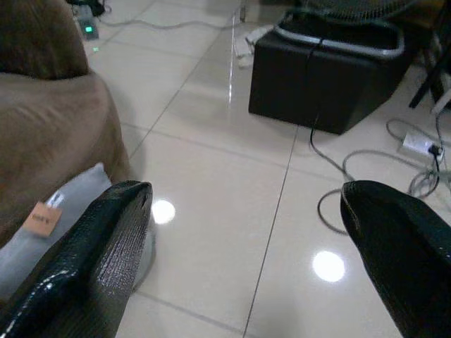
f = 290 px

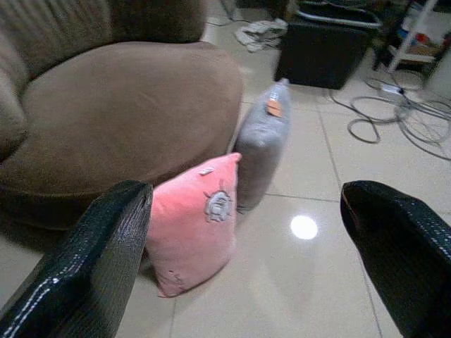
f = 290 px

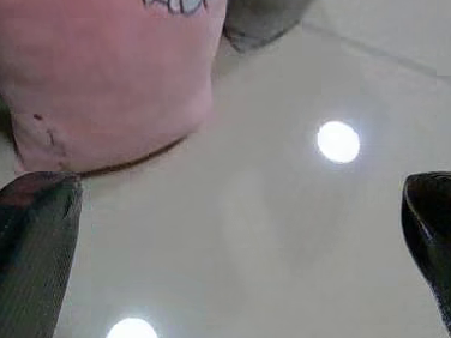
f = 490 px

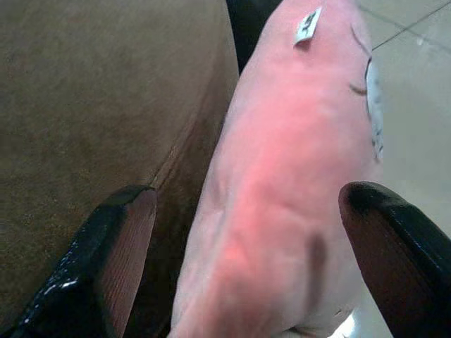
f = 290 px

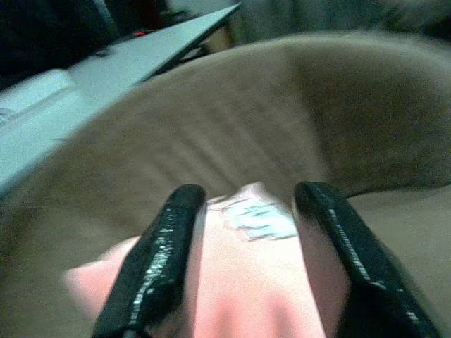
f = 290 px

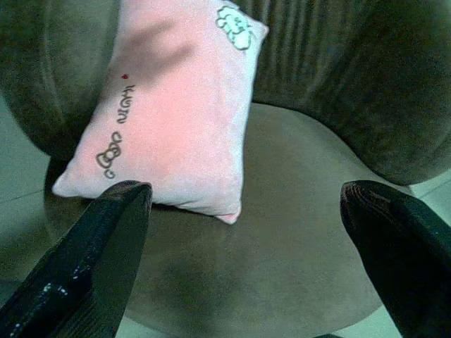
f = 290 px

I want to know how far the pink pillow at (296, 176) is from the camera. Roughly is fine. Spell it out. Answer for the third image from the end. Fourteen centimetres.
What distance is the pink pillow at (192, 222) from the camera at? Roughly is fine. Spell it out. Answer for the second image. Fifty-seven centimetres.
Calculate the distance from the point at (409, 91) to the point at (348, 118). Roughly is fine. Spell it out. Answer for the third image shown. Thirteen centimetres.
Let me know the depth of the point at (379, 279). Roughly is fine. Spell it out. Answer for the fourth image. Eight centimetres.
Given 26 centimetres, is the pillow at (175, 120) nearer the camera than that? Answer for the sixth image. No.
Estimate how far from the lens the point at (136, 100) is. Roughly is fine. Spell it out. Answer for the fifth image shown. Forty-eight centimetres.
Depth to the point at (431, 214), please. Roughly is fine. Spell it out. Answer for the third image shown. Nine centimetres.
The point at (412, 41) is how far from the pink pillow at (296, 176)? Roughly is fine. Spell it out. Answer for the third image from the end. Sixty-nine centimetres.
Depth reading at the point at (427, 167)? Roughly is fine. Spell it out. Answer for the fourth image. Forty-nine centimetres.
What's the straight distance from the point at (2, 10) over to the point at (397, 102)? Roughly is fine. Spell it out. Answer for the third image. Sixty-two centimetres.
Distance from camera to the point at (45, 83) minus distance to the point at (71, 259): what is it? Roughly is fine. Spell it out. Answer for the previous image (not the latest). Fifty-three centimetres.
